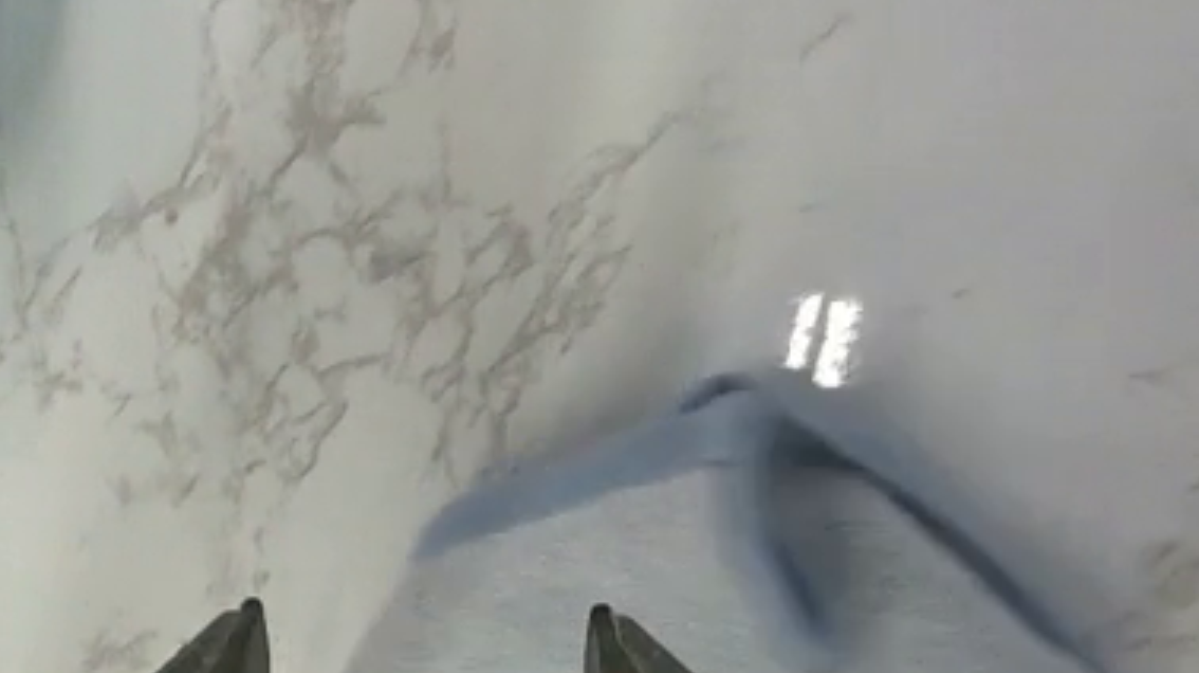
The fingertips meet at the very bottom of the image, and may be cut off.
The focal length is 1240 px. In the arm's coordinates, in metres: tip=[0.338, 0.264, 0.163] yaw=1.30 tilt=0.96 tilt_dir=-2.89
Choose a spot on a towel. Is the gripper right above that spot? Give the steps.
Towel: at (772, 531)
Spot straight below the gripper: (730, 547)
Offset right in the picture ~ 0.005 m
Offset up in the picture ~ 0.002 m
Picture right, in the arm's axes = (cos(yaw), sin(yaw)) = (cos(1.30), sin(1.30)) = (0.267, 0.964)
Picture up, in the arm's axes = (-sin(yaw), cos(yaw)) = (-0.964, 0.267)
Move = offset right * picture right + offset up * picture up = 0.005 * (0.267, 0.964) + 0.002 * (-0.964, 0.267) = (-0.001, 0.005) m
Goal = tip + move = (0.338, 0.264) + (-0.001, 0.005) = (0.337, 0.269) m
Distance to move = sqrt((-0.001)**2 + 0.005**2) = 0.005 m
Lined up (within 0.02 m)? 0.005 < 0.02, so yes
